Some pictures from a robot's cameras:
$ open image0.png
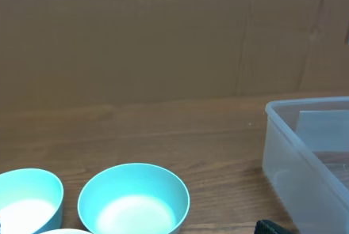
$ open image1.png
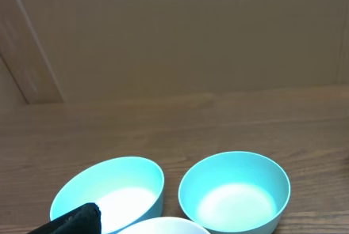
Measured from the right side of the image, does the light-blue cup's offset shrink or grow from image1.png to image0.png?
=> grow
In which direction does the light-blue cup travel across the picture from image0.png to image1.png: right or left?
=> right
